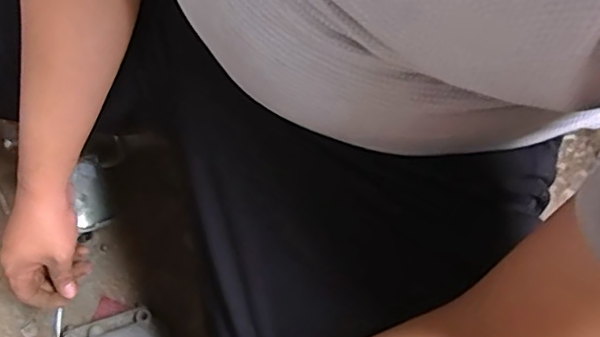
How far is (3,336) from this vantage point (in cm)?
61.9

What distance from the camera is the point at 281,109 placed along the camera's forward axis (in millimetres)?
381

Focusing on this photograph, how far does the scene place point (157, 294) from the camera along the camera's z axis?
671 millimetres

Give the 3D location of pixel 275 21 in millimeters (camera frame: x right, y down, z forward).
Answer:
(-18, -85, 331)

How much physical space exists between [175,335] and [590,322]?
49.1cm

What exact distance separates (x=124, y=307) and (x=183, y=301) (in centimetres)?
7.4

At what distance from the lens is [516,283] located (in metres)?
0.327

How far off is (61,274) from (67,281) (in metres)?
0.015

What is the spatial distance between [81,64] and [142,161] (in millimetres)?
308

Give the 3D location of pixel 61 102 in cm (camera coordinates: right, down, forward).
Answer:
(-21.4, -5.9, 46.6)

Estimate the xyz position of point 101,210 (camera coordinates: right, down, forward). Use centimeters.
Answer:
(-23.6, 5.0, 61.9)

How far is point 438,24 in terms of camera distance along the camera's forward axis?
0.874 feet

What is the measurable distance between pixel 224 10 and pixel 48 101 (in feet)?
0.693

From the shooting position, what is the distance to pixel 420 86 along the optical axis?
1.126ft

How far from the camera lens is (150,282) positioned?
674 millimetres

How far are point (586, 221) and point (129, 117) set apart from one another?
36.8 centimetres

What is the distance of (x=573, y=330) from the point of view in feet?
0.941

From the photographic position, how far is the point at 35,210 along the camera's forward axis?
1.586ft
